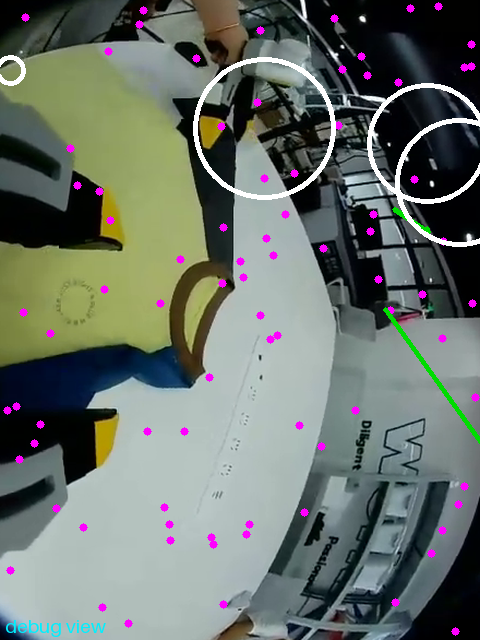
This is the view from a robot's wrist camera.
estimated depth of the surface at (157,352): 20.2 centimeters
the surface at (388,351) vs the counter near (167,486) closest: The counter near (167,486)
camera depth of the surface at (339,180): 400.6 centimeters
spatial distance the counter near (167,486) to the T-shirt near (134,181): 32.5 centimeters
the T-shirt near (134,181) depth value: 18.3 centimeters
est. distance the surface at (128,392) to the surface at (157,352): 4.7 centimeters
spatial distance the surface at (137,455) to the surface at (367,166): 707.1 centimeters
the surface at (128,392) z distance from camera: 17.7 centimeters
